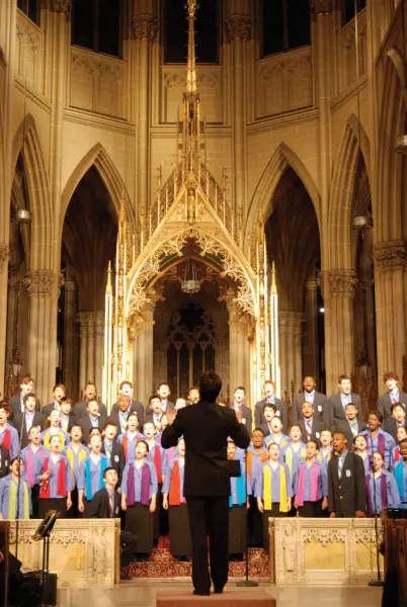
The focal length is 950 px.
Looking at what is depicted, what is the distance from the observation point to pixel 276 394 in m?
15.2

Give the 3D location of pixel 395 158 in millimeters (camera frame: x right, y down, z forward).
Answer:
(3328, -2520, 16531)

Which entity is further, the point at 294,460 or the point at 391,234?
the point at 391,234

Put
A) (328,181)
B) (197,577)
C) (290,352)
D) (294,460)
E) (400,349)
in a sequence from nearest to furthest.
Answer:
1. (197,577)
2. (294,460)
3. (400,349)
4. (328,181)
5. (290,352)

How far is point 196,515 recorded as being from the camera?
575 cm

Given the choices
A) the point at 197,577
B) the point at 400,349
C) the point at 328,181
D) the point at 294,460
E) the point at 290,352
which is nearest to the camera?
the point at 197,577

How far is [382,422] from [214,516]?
5957 millimetres

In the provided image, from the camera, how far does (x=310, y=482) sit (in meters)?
10.4

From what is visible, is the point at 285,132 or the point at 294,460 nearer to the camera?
the point at 294,460

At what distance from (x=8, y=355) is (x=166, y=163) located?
6.69m

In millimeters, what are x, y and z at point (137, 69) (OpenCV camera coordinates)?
(-1406, -4968, 20203)

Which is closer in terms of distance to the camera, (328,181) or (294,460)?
(294,460)

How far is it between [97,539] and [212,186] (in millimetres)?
10207

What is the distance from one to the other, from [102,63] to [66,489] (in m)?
12.0

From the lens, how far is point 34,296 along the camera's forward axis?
1825 centimetres

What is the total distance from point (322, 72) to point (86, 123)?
487 centimetres

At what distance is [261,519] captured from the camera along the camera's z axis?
10961mm

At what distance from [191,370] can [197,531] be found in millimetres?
16644

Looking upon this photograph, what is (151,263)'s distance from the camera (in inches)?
647

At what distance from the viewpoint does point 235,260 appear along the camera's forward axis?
53.6 ft

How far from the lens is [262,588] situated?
8680 millimetres

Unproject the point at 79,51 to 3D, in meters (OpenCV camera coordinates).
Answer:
(-2.57, -5.24, 19.78)

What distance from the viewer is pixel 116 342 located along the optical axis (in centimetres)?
1602
